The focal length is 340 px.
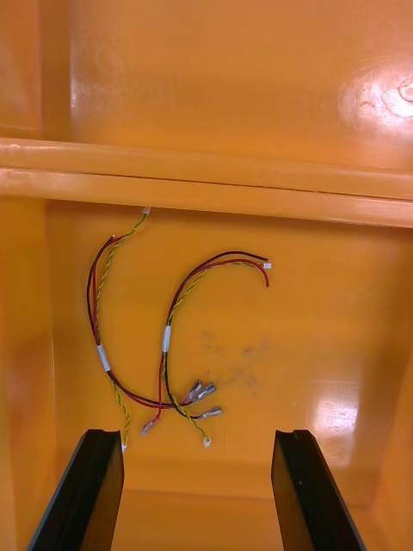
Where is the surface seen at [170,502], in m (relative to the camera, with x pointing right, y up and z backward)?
(-0.026, -0.211, -0.313)

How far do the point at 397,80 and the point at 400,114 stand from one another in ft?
0.073

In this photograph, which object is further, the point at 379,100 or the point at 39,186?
the point at 379,100

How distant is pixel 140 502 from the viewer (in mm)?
311

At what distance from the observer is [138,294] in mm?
269

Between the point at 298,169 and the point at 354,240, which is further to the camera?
the point at 354,240

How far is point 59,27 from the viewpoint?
0.222 meters

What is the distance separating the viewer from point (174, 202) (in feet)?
0.614

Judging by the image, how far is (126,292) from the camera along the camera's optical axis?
268 millimetres

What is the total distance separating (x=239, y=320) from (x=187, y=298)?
1.82 inches

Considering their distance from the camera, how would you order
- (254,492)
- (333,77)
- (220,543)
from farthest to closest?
(254,492) > (220,543) > (333,77)

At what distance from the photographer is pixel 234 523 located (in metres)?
0.301

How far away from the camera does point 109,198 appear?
18.7cm

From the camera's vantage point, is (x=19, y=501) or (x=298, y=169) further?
(x=19, y=501)

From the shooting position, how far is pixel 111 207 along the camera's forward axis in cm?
25.2

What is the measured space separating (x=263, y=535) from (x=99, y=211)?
1.007 feet

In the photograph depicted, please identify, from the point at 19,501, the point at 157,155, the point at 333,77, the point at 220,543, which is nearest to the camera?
the point at 157,155

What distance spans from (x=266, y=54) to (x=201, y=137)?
0.222 ft

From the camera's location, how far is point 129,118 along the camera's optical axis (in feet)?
0.772

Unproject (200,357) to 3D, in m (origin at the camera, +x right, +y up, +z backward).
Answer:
(0.001, -0.069, -0.283)

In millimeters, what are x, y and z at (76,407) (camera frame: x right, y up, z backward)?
(-108, -116, -295)

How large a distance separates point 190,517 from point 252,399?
122 millimetres

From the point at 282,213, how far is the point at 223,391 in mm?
170
